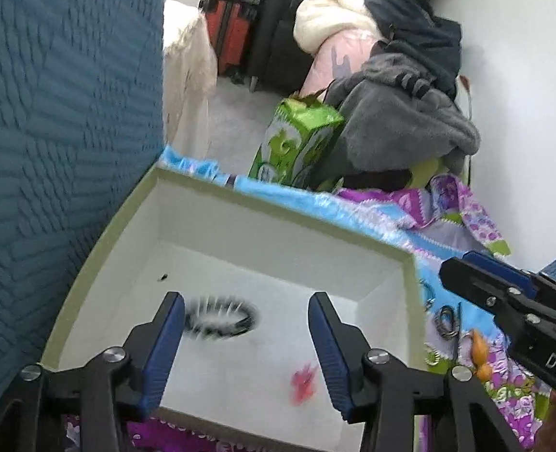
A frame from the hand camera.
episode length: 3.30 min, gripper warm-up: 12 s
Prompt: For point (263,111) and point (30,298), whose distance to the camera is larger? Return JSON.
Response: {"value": "point (263,111)"}

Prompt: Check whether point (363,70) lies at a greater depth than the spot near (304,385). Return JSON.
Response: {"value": true}

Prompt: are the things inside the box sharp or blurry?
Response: they look blurry, without crisp edges.

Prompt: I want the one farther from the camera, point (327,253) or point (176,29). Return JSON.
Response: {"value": "point (176,29)"}

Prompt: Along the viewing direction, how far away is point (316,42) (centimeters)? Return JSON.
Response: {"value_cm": 93.8}

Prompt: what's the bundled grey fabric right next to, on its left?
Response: a green box

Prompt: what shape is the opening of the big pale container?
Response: it's roughly rectangular.

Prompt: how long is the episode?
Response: 3.30 min

